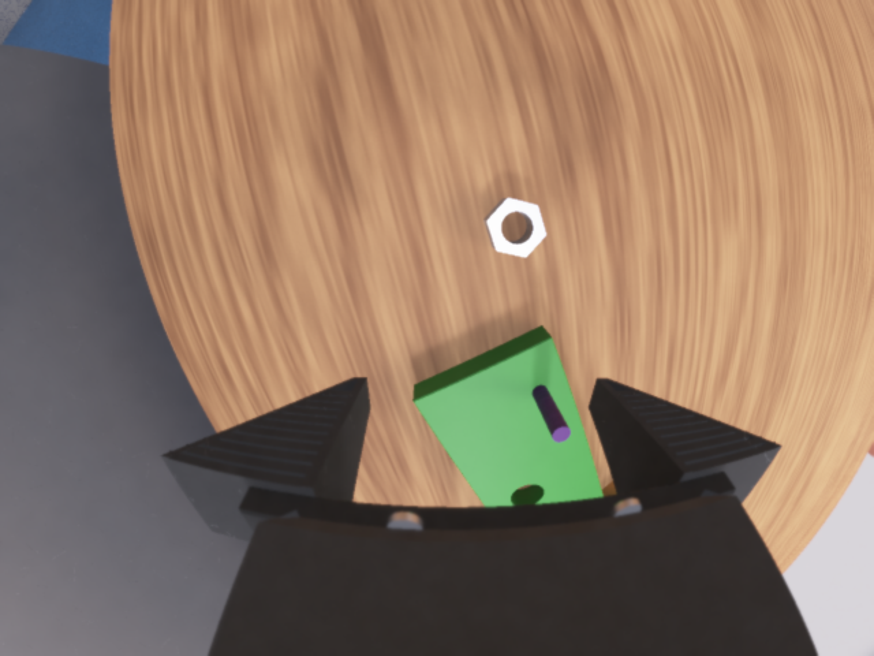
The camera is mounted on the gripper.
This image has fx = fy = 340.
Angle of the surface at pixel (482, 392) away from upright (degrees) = 90
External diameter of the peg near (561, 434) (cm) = 0.7
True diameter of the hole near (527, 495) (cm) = 1.8
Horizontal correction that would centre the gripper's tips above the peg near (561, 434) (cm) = 3.8
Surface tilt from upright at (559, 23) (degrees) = 90
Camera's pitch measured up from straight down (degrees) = 21
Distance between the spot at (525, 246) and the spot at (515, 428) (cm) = 7.7
